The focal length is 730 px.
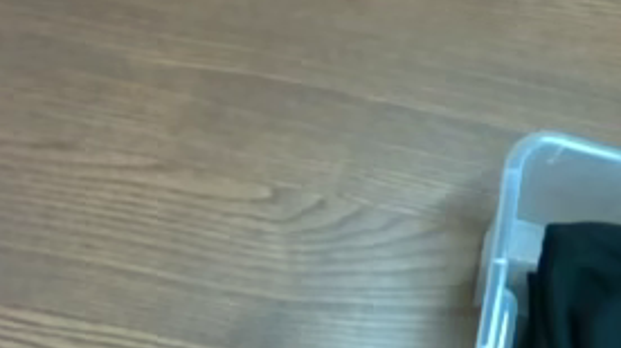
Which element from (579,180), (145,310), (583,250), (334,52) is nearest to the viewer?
(583,250)

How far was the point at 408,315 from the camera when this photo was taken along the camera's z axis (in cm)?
52.9

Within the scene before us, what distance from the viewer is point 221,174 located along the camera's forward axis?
569 millimetres

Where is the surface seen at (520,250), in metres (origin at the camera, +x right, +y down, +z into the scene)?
(0.159, 0.058, 0.534)

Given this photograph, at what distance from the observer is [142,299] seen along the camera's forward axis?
537 mm

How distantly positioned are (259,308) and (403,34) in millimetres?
252

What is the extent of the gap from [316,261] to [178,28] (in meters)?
0.22

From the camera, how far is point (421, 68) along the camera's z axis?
0.60 metres

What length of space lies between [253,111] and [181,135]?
0.185 ft

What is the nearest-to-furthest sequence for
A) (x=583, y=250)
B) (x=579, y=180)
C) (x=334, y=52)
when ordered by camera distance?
(x=583, y=250) → (x=579, y=180) → (x=334, y=52)

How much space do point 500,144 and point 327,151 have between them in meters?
0.14

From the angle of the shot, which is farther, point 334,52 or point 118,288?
point 334,52

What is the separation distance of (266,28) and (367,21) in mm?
82

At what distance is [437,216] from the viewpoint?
1.821 ft

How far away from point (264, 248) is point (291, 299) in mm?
43

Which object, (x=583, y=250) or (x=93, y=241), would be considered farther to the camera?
(x=93, y=241)

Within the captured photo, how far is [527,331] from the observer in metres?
0.41

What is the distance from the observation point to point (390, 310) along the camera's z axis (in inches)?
20.90

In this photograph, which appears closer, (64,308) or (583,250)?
(583,250)

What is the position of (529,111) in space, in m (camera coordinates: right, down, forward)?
(0.181, -0.052, 0.585)

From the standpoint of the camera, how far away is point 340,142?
1.892 feet

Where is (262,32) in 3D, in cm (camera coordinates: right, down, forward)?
(-3.5, -11.3, 60.9)

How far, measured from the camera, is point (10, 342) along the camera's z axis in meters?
0.53
